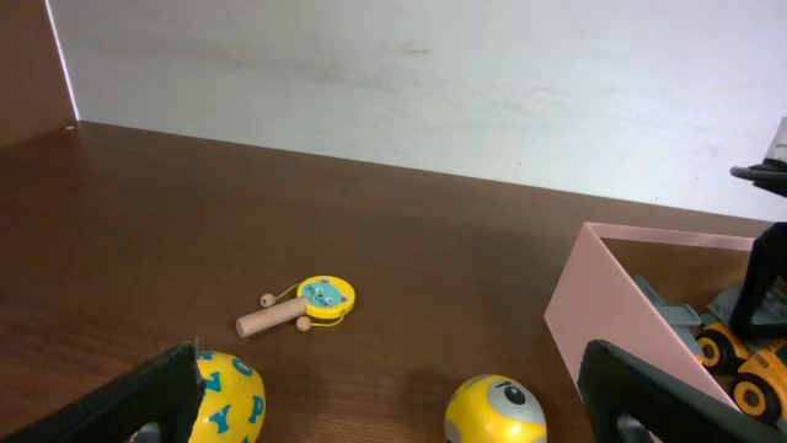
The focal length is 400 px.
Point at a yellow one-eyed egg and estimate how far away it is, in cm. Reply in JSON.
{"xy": [493, 412], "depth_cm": 21.6}
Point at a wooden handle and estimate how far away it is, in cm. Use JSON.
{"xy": [263, 319], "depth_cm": 30.5}
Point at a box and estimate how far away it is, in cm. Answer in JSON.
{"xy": [690, 263], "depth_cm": 33.3}
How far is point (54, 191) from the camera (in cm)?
45.1
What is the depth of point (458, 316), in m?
0.35
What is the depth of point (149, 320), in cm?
30.9
